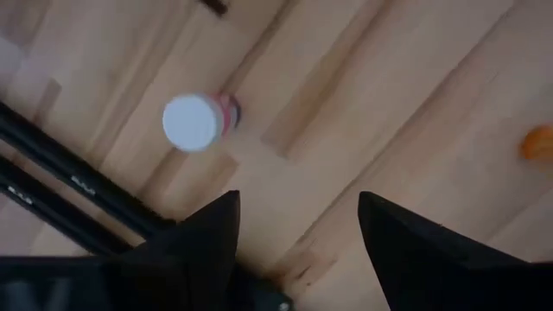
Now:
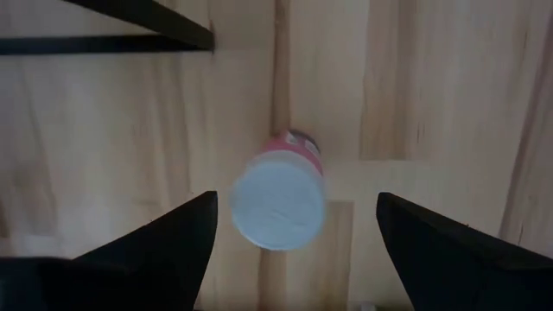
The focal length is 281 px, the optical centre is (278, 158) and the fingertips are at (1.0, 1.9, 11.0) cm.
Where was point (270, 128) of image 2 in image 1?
[222, 86]
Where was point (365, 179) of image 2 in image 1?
[255, 154]
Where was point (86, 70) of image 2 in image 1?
out of view
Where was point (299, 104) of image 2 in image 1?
[248, 85]
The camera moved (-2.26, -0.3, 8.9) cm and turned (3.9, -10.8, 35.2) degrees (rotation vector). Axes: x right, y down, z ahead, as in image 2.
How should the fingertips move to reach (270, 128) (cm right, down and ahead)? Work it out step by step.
In image 1: (222, 86)
Lens distortion: small
Without the rotation = (222, 86) rotated by (-3.9, 10.8, -35.2) degrees = (249, 135)
Disparity in x = 249 - 270 = -21 px
Pixels from centre = 249 - 278 = -29 px
Depth = (focal length * move right - pixels from centre * move ahead) / disparity = (281 * (-2.26) - (-29) * 8.9) / (-21) = (-635.06 - (-258.1)) / (-21) = -376.96 / (-21) = 18.0 cm
Right of the camera = (x - centre x) * depth / focal length = (270 - 278) * 18.0 / 281 = -0.5 cm
Down from the camera = (y - centre y) * depth / focal length = (128 - 158) * 18.0 / 281 = -1.9 cm
From the fingertips = (right, down, depth) - fingertips = (-0.5, -1.9, 18.0) - (1.0, 1.9, 11.0) = (-1.5, -3.8, 7.0) cm
Between the fingers? no
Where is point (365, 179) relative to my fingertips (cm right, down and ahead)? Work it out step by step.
In image 1: (255, 154)
Lens distortion: small
Without the rotation = (255, 154) rotated by (-3.9, 10.8, -35.2) degrees = (313, 170)
Disparity in x = 313 - 365 = -52 px
Pixels from centre = 313 - 278 = 35 px
Depth = (focal length * move right - pixels from centre * move ahead) / disparity = (281 * (-2.26) - 35 * 8.9) / (-52) = (-635.06 - 311.5) / (-52) = -946.56 / (-52) = 18.2 cm
Right of the camera = (x - centre x) * depth / focal length = (365 - 278) * 18.2 / 281 = 5.6 cm
Down from the camera = (y - centre y) * depth / focal length = (179 - 158) * 18.2 / 281 = 1.4 cm
From the fingertips = (right, down, depth) - fingertips = (5.6, 1.4, 18.2) - (1.0, 1.9, 11.0) = (4.6, -0.5, 7.2) cm
Between the fingers? no
